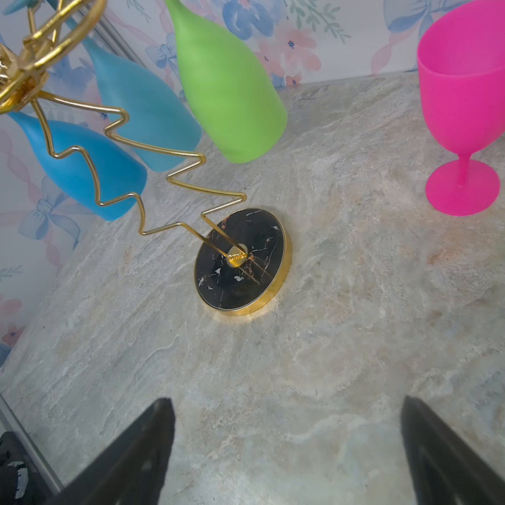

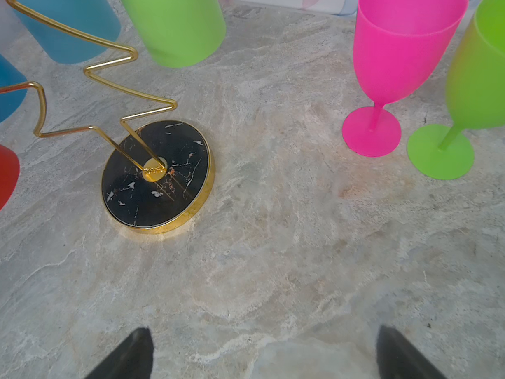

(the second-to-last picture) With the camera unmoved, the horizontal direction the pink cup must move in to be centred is left.
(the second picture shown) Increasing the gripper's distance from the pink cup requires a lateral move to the left.
